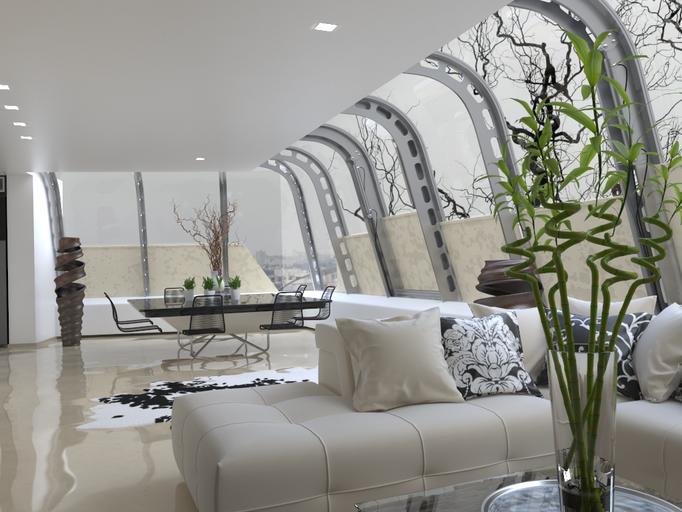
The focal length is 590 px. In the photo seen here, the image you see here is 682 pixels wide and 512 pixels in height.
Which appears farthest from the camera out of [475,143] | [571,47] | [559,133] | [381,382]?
[475,143]

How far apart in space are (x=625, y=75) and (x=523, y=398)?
281 centimetres

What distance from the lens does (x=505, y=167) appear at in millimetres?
1875

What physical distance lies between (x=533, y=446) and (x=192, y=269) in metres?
9.68

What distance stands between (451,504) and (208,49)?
3812 mm

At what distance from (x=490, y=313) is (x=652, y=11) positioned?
2510mm

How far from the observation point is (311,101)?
6044 millimetres

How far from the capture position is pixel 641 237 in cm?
461

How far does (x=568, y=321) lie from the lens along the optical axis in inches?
67.5

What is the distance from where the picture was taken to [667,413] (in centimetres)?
274

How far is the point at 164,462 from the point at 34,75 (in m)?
3.46

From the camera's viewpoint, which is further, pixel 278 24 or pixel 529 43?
pixel 529 43

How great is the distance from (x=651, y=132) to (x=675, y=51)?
0.60 meters

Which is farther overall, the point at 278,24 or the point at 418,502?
the point at 278,24

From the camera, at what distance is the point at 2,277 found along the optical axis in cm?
993

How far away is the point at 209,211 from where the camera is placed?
37.8ft

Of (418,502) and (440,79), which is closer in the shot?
(418,502)

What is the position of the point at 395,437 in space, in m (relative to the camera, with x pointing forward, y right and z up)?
(2.61, 0.24, -0.80)

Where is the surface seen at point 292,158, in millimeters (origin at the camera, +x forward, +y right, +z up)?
(10010, -830, 1654)

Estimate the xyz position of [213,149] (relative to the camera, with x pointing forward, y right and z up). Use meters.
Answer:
(8.27, -1.79, 1.50)

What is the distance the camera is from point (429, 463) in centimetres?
263

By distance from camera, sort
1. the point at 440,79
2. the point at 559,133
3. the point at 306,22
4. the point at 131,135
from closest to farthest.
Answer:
the point at 306,22
the point at 559,133
the point at 440,79
the point at 131,135

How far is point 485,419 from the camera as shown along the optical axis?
9.25ft
